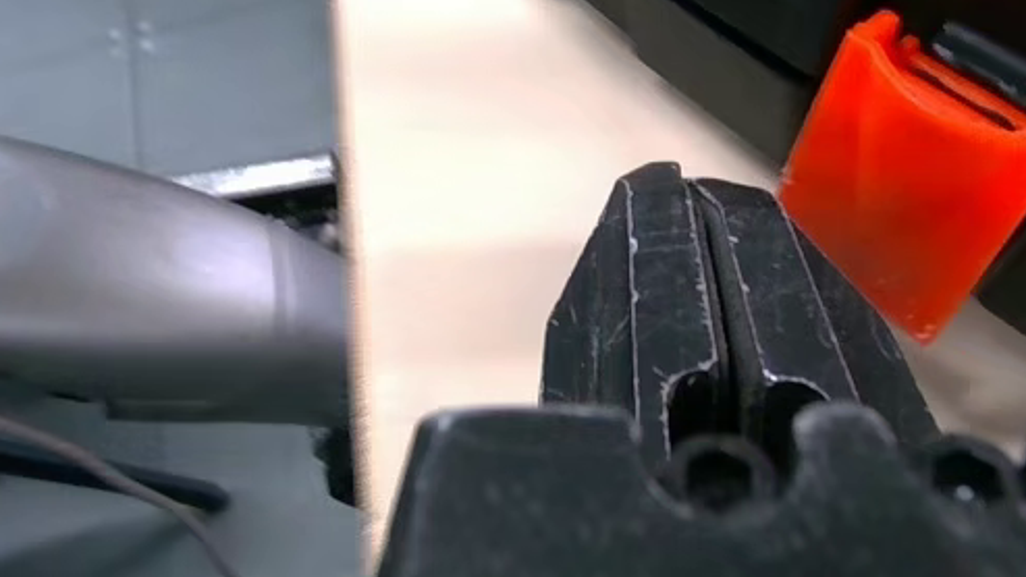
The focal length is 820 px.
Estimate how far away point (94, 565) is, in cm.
79.6
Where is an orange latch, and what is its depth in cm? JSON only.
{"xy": [925, 167], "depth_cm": 9.2}
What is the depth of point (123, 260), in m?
0.30
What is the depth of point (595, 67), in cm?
15.1
